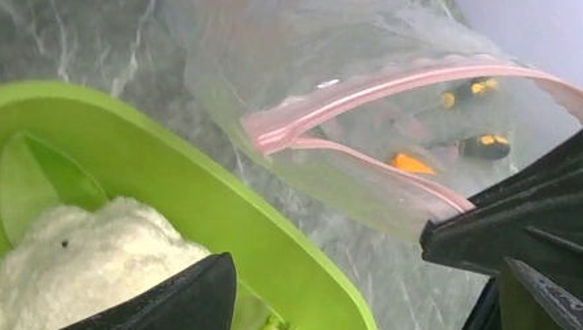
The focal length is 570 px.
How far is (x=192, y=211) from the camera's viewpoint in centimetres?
36.0

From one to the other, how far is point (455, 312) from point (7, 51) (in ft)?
1.389

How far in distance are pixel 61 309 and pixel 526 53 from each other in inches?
25.66

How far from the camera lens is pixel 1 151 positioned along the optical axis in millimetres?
318

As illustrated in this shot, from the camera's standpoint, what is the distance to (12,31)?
0.383 metres

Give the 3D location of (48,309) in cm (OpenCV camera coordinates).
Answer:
(-10.4, 6.4, 26.7)

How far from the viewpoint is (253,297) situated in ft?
1.308

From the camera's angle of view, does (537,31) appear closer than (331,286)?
No

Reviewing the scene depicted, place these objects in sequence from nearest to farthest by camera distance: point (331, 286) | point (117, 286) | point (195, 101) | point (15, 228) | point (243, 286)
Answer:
1. point (117, 286)
2. point (15, 228)
3. point (331, 286)
4. point (243, 286)
5. point (195, 101)

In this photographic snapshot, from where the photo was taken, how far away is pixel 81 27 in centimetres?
41.0

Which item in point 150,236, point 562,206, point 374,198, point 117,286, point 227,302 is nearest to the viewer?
point 227,302

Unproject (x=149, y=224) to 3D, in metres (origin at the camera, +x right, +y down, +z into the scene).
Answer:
(-0.071, 0.031, 0.308)

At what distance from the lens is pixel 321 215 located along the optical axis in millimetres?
479

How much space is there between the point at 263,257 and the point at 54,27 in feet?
0.649

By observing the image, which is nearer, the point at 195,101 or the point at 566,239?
the point at 566,239

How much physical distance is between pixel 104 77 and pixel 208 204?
12.2 centimetres

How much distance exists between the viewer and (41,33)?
393 mm

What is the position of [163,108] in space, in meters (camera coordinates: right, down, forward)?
(-0.087, -0.039, 0.426)

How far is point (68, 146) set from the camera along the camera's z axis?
0.332 meters

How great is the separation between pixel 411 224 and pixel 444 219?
1.2 centimetres

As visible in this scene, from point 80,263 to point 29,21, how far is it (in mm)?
187

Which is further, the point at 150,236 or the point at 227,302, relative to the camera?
the point at 150,236

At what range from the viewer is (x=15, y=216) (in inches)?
12.85
